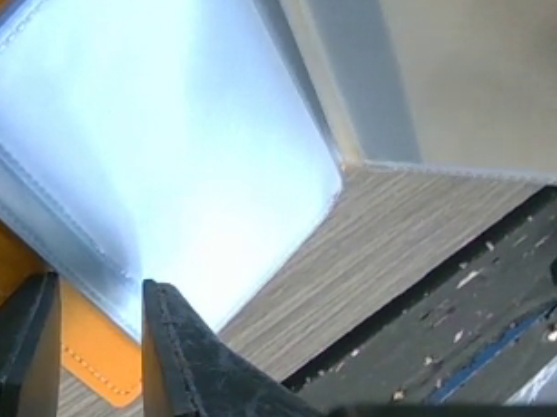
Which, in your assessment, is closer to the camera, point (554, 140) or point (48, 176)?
point (48, 176)

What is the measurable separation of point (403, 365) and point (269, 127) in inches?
5.99

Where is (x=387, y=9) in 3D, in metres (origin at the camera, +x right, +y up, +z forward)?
(0.018, 0.034, 0.141)

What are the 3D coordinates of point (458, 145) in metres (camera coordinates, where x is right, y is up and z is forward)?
(0.034, 0.012, 0.165)

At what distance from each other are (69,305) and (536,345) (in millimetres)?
266

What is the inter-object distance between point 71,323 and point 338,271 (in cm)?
9.7

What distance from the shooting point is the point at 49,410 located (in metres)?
0.12

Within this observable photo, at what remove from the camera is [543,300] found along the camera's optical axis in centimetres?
35.4

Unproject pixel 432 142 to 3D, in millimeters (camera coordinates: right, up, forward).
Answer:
(30, 13, 166)

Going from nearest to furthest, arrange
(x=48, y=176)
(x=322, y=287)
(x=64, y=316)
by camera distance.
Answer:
(x=48, y=176) < (x=64, y=316) < (x=322, y=287)

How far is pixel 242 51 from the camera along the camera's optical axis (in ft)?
0.48

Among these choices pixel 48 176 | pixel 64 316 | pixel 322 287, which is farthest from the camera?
pixel 322 287

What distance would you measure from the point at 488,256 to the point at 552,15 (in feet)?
0.57

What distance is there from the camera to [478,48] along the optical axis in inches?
5.58

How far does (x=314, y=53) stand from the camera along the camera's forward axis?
15.8 centimetres

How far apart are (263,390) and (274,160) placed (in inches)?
3.24

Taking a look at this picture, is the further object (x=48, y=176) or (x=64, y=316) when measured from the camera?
(x=64, y=316)

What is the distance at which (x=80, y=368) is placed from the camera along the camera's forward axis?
0.16 meters

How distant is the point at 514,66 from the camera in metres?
0.14

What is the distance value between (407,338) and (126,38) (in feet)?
0.60

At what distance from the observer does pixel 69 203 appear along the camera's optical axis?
0.13 meters

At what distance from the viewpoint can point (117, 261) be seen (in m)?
0.15
